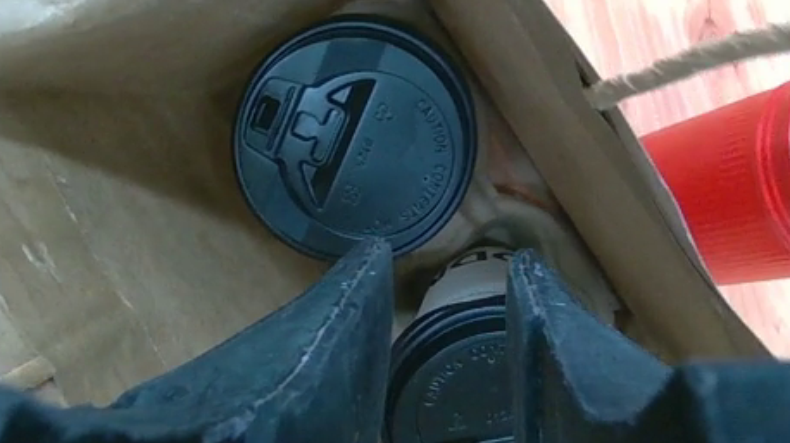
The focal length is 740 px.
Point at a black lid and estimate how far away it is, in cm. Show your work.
Position in the image: (354, 116)
Edges: (234, 141), (475, 129)
Size in pixels = √((475 - 234)² + (141 - 129)²) = 241 px
Real size ≈ 7.7 cm
Distance = focal length × real size / size in pixels = 740 × 7.7 / 241 = 23.6 cm
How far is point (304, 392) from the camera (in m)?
0.083
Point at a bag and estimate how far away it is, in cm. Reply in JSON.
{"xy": [25, 64], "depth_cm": 15.6}
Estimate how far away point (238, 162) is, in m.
0.236
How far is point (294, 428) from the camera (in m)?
0.080
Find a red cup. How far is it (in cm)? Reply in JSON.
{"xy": [720, 154], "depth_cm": 39.1}
